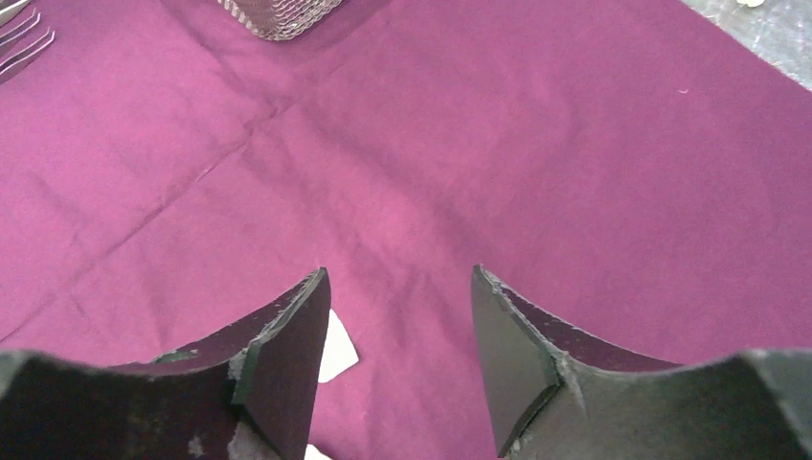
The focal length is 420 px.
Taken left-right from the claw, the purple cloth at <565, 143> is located 12.0 cm to the right.
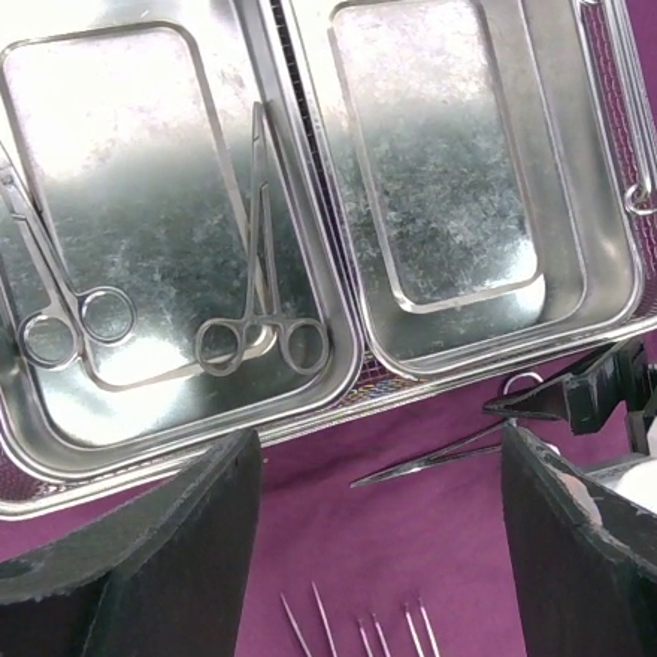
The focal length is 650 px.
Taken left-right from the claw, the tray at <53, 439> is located 15.1 cm to the left.
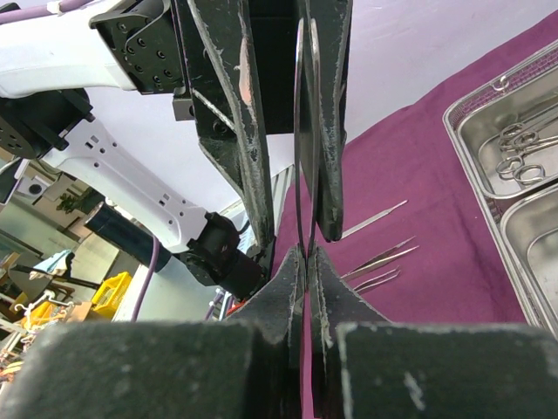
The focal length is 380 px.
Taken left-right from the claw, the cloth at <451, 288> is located 14.0 cm to the right.
